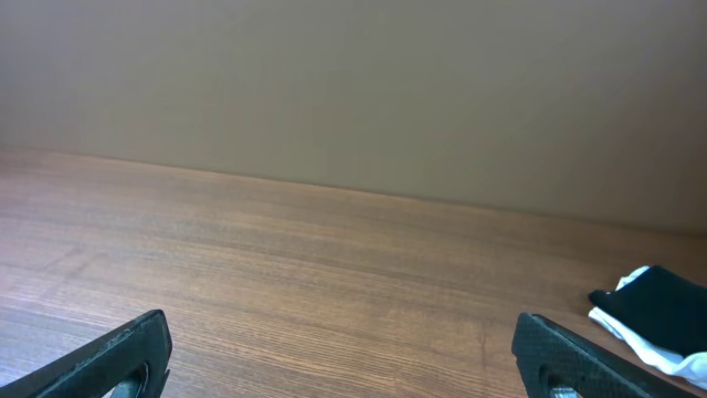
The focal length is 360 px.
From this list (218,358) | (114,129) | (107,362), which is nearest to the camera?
(107,362)

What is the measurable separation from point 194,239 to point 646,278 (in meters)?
0.544

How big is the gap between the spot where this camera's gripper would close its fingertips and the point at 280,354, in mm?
250

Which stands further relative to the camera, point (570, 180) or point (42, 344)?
point (570, 180)

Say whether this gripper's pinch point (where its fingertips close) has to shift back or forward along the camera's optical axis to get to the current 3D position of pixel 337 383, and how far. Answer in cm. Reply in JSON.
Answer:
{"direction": "forward", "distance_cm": 19.8}

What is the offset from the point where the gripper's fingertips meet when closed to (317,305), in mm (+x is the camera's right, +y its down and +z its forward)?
(-34, 77, 279)

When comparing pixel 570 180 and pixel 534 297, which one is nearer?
pixel 534 297

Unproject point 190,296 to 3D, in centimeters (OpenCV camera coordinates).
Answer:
(-16.7, 10.3, 37.4)

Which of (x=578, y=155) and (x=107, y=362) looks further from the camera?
(x=578, y=155)

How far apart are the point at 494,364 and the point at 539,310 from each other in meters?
0.107

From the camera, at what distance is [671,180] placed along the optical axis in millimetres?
539

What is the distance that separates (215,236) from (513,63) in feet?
1.577

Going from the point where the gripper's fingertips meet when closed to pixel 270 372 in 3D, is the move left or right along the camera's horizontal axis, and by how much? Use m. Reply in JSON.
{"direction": "left", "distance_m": 0.067}

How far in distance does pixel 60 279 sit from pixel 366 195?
16.99 inches

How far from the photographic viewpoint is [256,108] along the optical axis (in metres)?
0.613

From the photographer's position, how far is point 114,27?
1.957 ft

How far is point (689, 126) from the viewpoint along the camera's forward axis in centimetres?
50.3

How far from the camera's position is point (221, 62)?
588mm

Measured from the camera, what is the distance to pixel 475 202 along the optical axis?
614 millimetres

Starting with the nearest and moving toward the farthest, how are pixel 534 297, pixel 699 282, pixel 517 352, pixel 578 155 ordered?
pixel 517 352 → pixel 534 297 → pixel 699 282 → pixel 578 155

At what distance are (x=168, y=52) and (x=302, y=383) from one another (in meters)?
0.567

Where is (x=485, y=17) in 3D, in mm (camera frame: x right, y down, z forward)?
(185, -248, 487)

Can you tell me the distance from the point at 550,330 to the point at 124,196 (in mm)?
641

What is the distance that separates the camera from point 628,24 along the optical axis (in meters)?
0.462

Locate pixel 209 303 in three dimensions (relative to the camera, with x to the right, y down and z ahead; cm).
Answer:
(-14.4, 10.8, 36.7)

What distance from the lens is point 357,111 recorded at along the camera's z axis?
58.2 centimetres

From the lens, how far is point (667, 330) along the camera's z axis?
1.122 ft
